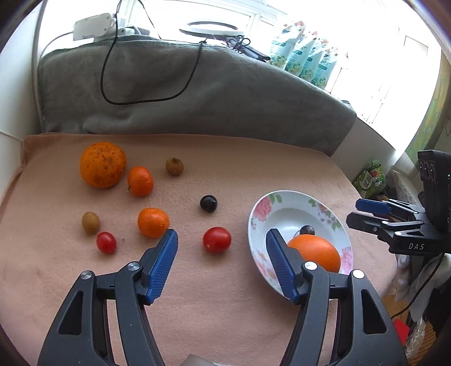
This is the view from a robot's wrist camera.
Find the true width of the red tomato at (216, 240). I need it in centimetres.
About 3.2 centimetres
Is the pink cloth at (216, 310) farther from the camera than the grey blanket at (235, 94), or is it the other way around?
The grey blanket
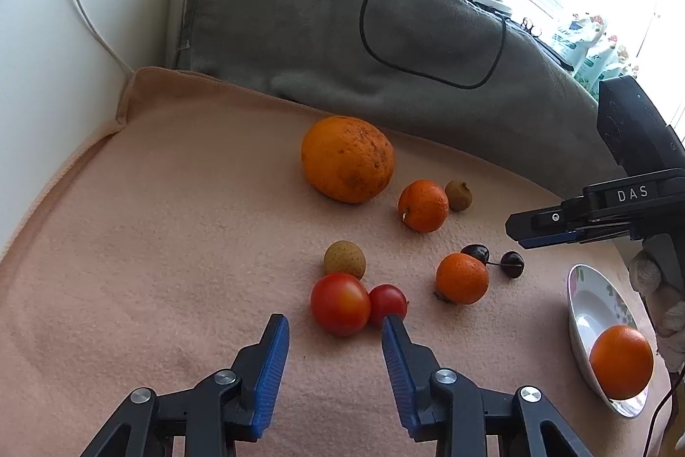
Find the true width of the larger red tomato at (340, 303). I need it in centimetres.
About 3.0 centimetres
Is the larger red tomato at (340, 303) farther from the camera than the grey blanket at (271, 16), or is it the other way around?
The grey blanket
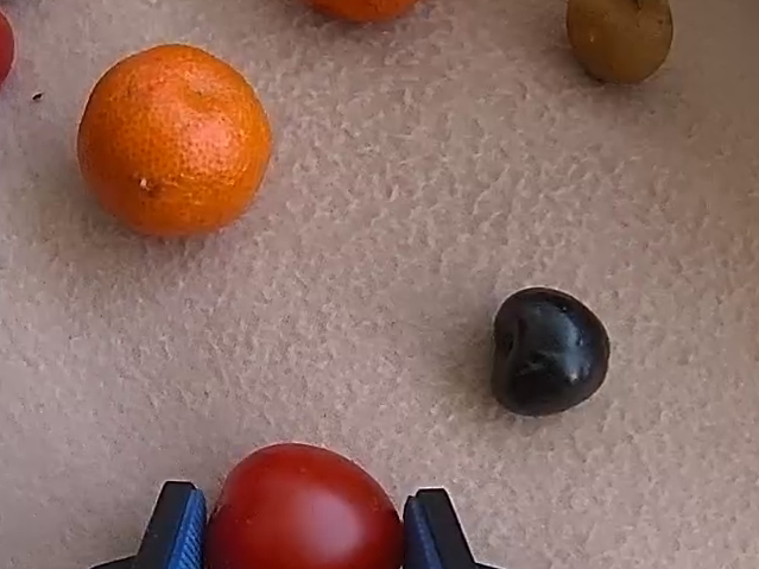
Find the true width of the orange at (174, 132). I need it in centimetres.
About 3.5 centimetres
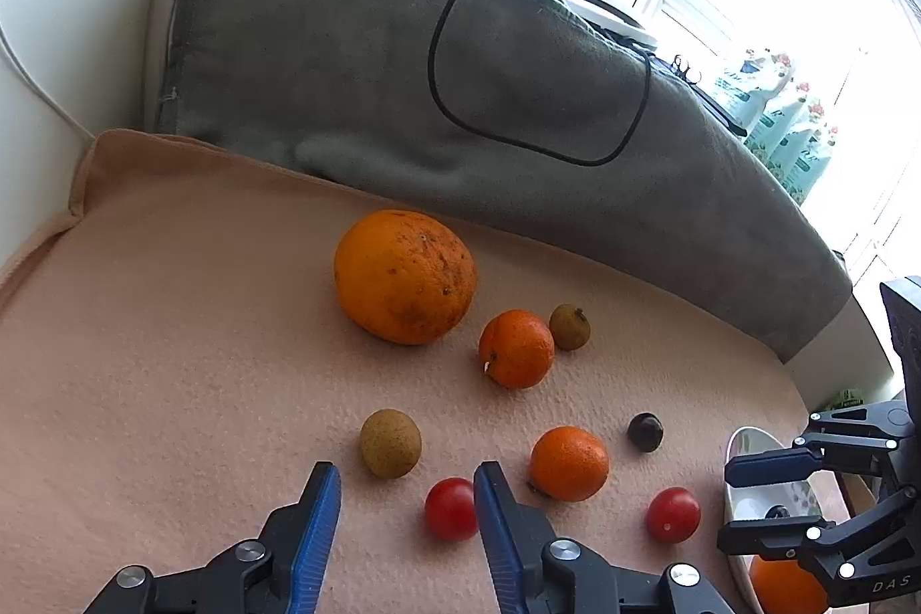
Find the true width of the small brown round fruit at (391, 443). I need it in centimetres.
About 2.4 centimetres
